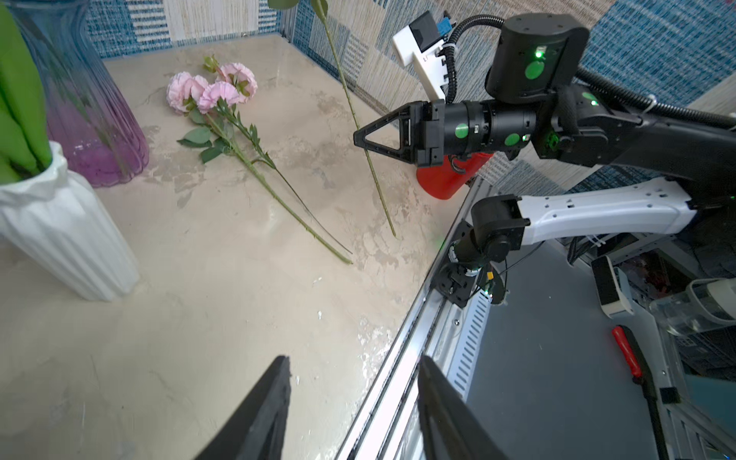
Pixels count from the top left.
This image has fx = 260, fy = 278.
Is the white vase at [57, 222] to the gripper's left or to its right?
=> Left for the white vase at [57, 222].
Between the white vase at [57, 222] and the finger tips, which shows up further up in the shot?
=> In the shot, the white vase at [57, 222] appears further up.
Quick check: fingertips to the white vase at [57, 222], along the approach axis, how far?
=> Around 4.4 inches forward.
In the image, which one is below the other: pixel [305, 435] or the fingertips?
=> Pixel [305, 435] appears below the fingertips in the image.
